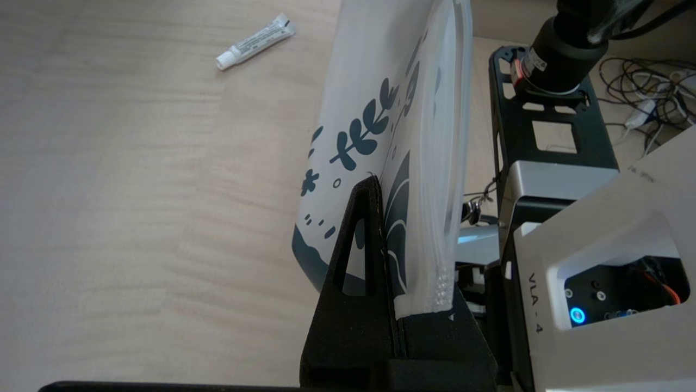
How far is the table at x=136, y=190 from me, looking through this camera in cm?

22 cm.

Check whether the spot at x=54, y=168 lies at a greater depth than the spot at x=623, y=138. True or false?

False.

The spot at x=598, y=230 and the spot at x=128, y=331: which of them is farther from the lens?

The spot at x=598, y=230.

